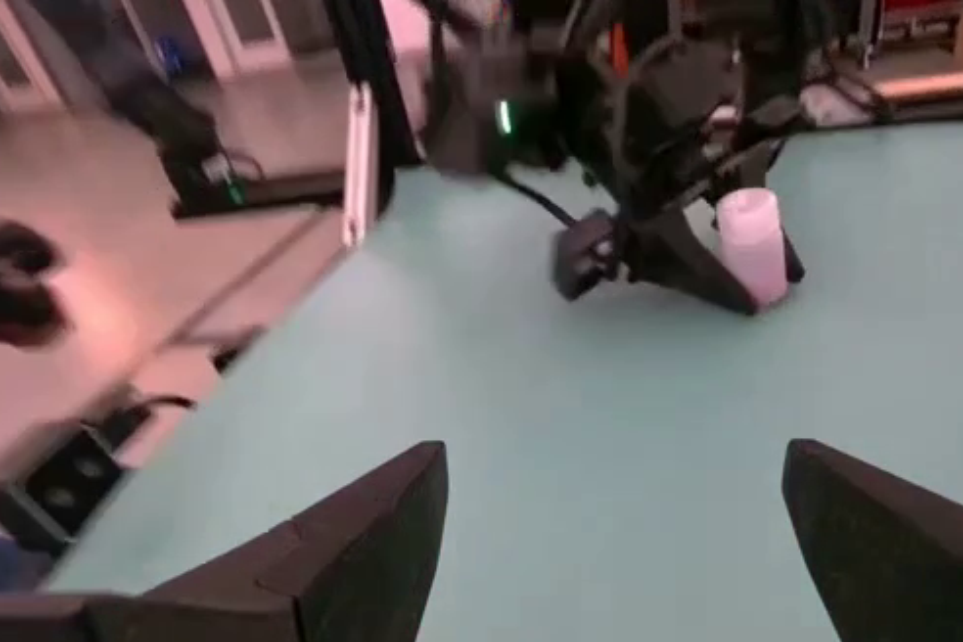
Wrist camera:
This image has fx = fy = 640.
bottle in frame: yes
